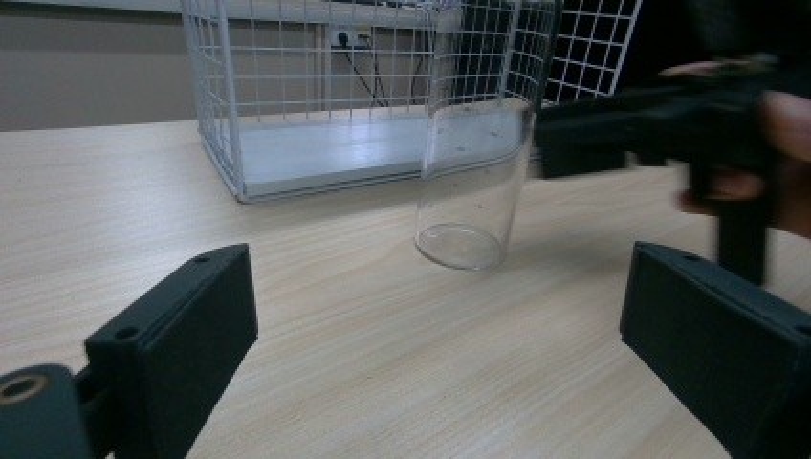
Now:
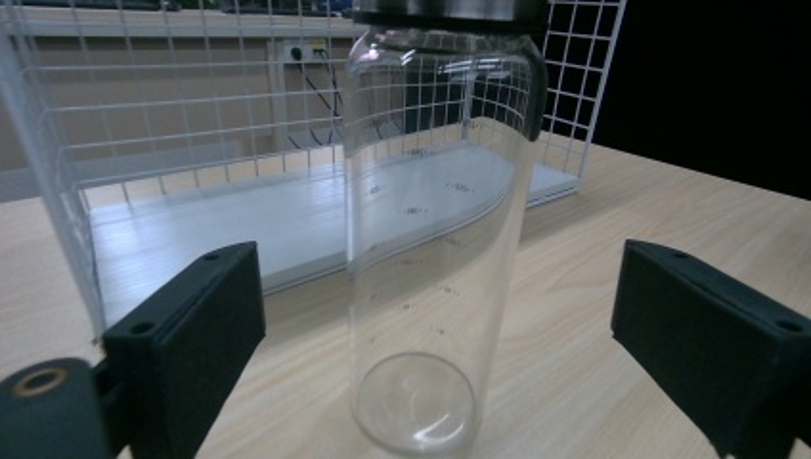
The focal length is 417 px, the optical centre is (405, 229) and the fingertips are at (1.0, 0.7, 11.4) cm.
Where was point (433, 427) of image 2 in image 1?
[472, 258]
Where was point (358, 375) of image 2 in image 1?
[419, 230]
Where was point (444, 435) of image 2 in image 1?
[480, 262]
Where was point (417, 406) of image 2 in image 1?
[462, 248]
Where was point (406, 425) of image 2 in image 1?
[454, 255]
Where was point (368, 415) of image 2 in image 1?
[428, 248]
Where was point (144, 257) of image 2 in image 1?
[254, 154]
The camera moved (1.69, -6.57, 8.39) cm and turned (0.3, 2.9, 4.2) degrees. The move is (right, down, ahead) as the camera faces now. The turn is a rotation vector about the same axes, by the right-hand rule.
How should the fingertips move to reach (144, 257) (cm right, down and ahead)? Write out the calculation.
In image 1: (254, 154)
Lens distortion: small
With the camera's turn undone = (254, 154) rotated by (-0.3, -2.9, -4.2) degrees = (225, 167)
Shift in y = 167 − 257 = -90 px
Pixels from centre = 167 − 229 = -62 px
Depth = (focal length × move down − pixels from centre × move ahead) / shift = (417 × (-6.57) − (-62) × 8.39) / (-90) = (-2739.69 − (-520.18)) / (-90) = -2219.51 / (-90) = 24.7 cm
Right of the camera ≈ -15.6 cm
Down from the camera ≈ 1.6 cm
From the fingertips = (right, down, depth) − fingertips = (-15.6, 1.6, 24.7) − (1.0, 0.7, 11.4) = (-16.6, 0.9, 13.3) cm
Is that point where the fingertips would close? no
